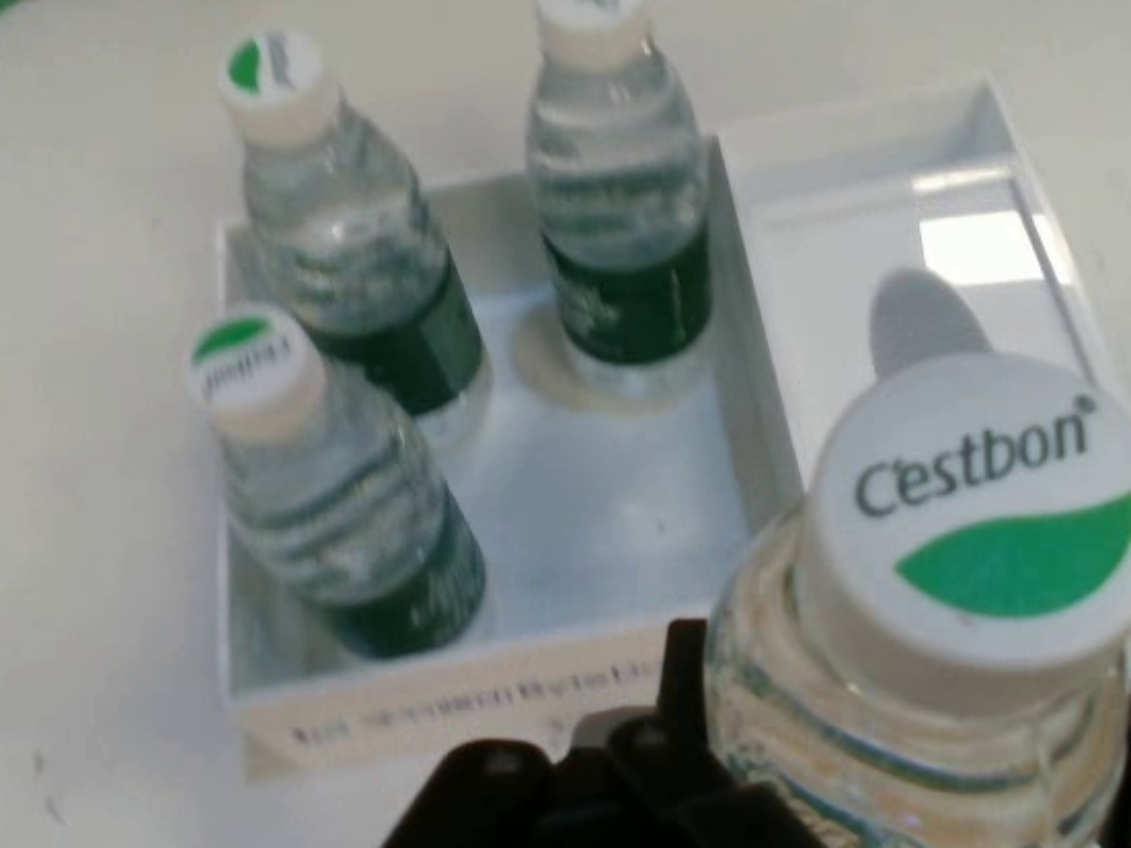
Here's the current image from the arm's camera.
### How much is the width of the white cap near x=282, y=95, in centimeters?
2.9

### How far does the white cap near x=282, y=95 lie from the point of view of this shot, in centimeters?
35.1

